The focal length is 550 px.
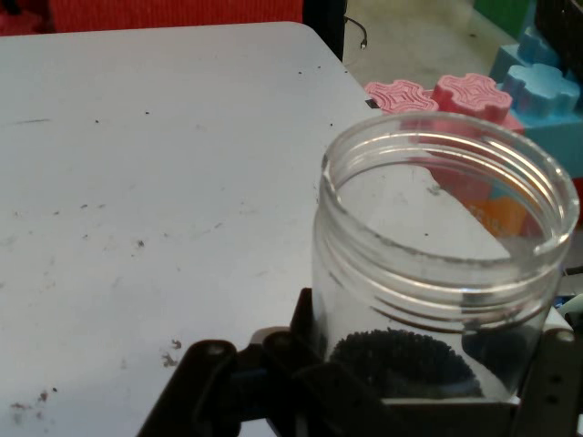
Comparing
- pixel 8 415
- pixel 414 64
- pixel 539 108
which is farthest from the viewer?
pixel 414 64

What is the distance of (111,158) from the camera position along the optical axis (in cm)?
42.8

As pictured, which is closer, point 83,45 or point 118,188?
point 118,188

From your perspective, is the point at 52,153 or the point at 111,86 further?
the point at 111,86

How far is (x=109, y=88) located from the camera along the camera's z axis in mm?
504

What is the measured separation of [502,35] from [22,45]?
1.979 metres

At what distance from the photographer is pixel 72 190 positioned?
0.397m

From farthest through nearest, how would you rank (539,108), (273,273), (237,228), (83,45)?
1. (539,108)
2. (83,45)
3. (237,228)
4. (273,273)

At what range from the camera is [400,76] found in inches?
71.75

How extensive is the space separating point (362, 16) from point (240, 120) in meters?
1.836

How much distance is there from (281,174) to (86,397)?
0.719 feet

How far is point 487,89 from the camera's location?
1008 millimetres

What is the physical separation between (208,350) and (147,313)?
0.199 metres

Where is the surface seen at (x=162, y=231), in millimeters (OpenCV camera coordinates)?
(-87, 9, 373)

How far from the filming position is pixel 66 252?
352mm

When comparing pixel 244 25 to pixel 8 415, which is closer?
pixel 8 415

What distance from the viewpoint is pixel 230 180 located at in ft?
1.382

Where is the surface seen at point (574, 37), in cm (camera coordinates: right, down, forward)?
(54.4, -35.0, 106.9)

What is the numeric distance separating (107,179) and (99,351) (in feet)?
0.499

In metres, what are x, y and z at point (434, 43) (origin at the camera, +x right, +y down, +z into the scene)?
(0.522, -0.642, 2.021)

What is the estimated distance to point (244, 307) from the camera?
33.2 cm

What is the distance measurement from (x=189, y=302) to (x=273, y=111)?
0.231 m

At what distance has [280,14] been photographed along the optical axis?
27.15 inches
